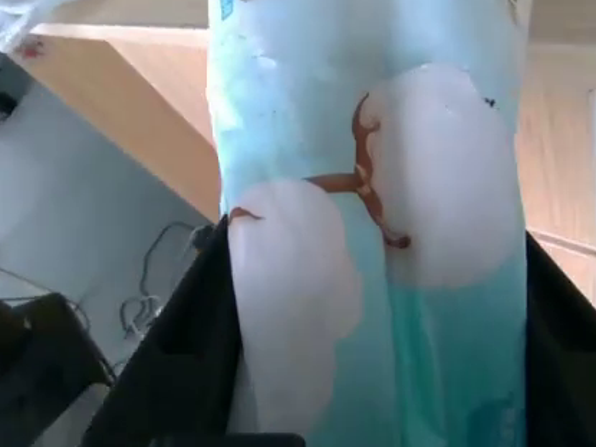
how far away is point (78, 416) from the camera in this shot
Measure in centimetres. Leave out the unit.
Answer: 52.7
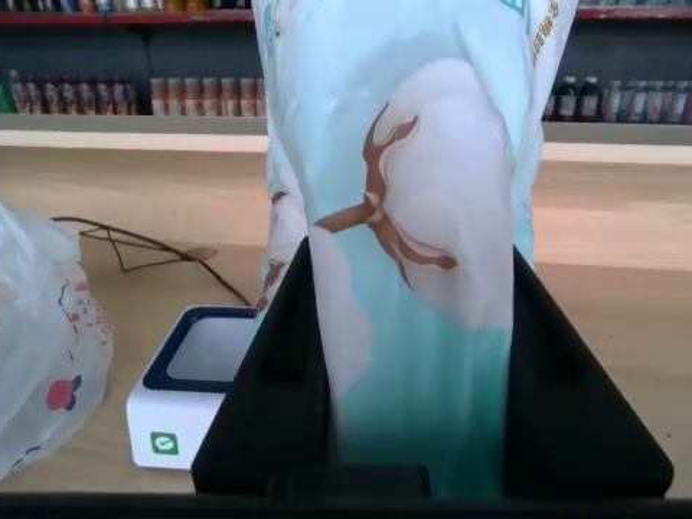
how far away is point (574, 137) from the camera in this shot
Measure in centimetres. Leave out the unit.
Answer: 48.0
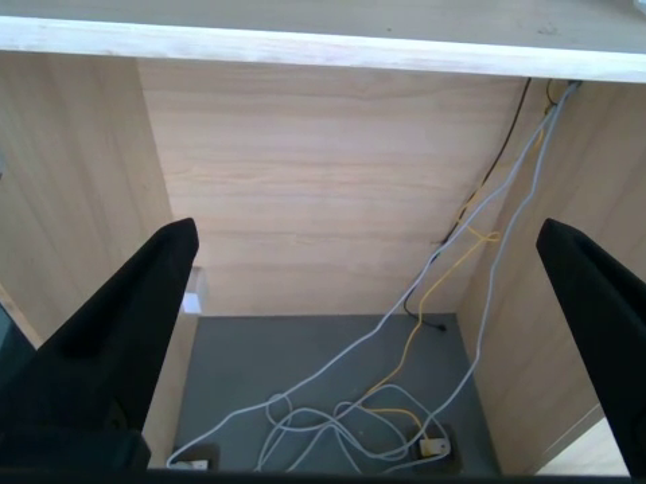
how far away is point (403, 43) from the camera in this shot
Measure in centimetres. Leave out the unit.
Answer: 24.3
